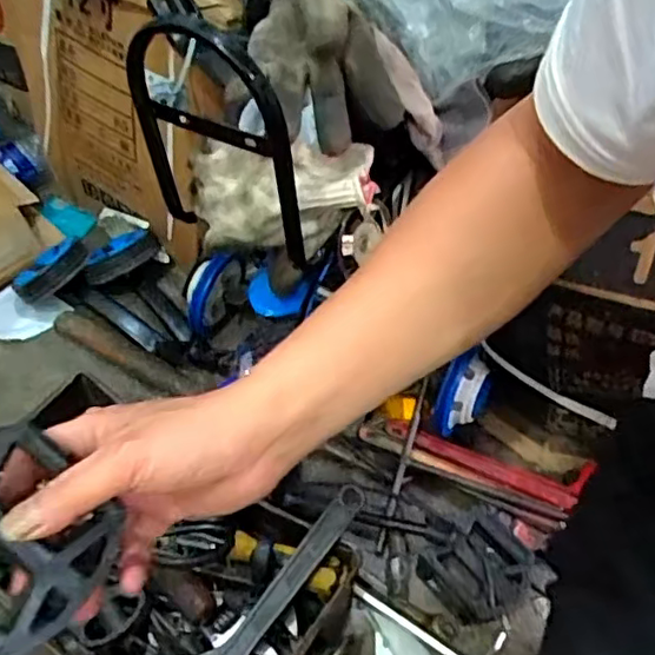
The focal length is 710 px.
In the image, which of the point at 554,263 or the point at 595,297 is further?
the point at 595,297

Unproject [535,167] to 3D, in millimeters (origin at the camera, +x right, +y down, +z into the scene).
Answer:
(107, -83, 368)

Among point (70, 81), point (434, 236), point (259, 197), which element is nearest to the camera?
point (434, 236)

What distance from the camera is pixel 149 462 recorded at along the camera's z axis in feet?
1.17

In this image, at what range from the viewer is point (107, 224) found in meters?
0.98

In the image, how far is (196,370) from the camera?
2.864 feet

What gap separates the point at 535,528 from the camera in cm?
74.2

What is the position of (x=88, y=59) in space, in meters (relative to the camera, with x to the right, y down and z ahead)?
(-0.272, -0.305, 0.794)

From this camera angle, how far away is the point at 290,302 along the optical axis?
648 millimetres

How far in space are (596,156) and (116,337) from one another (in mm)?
709

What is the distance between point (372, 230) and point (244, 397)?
0.830 feet

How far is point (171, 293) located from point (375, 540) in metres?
0.42

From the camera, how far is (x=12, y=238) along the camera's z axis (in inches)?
37.29

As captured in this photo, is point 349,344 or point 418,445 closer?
point 349,344

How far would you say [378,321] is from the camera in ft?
1.26

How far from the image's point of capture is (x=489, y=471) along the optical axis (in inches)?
31.37

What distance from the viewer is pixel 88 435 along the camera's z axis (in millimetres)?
383

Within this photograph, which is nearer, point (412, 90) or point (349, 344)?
point (349, 344)

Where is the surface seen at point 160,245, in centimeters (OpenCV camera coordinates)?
(-22.8, -11.2, 96.2)

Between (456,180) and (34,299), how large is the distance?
68.2 cm

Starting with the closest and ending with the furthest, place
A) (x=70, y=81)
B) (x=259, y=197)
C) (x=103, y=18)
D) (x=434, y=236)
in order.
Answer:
(x=434, y=236) → (x=259, y=197) → (x=103, y=18) → (x=70, y=81)

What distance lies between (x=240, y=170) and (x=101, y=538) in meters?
0.31

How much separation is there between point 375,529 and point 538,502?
17.6 cm
